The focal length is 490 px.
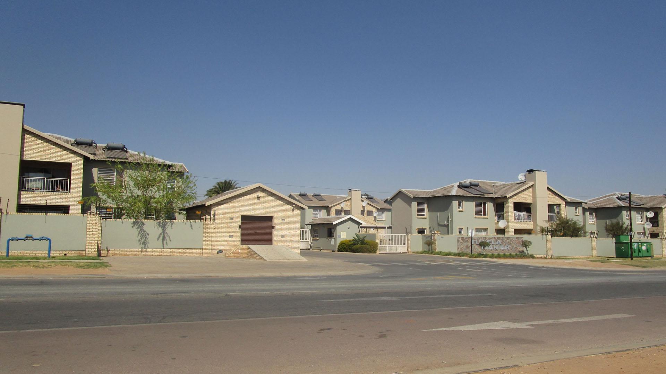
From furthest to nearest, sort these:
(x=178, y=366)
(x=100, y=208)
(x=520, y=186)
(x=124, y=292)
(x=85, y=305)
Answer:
(x=520, y=186) → (x=100, y=208) → (x=124, y=292) → (x=85, y=305) → (x=178, y=366)

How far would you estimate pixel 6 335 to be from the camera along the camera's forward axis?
7.79 meters

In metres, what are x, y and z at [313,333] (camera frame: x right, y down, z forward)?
(-0.34, 2.59, 8.72)

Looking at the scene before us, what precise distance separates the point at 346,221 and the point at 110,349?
142ft

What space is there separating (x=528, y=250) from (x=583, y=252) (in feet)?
20.7

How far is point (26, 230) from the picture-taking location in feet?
83.9

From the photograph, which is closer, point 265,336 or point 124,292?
point 265,336

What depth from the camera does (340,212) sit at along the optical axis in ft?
214

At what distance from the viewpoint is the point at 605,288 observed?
1830 centimetres

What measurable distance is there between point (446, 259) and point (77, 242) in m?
25.2

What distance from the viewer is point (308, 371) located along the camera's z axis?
252 inches

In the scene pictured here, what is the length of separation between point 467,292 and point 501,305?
2.79m

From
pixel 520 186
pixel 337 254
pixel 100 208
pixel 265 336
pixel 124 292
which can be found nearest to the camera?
pixel 265 336

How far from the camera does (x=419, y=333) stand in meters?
8.95

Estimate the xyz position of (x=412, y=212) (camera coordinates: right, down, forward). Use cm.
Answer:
(855, 276, 5281)

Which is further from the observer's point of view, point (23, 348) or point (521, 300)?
point (521, 300)

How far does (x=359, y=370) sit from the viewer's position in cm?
651

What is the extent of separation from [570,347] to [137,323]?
7.55m

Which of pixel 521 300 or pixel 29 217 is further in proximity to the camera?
pixel 29 217

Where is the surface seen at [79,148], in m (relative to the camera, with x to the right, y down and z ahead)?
(-19.03, -2.88, 37.09)

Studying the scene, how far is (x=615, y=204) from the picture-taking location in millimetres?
62188

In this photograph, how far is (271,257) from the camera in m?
28.8

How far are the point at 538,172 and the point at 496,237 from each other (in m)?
13.7
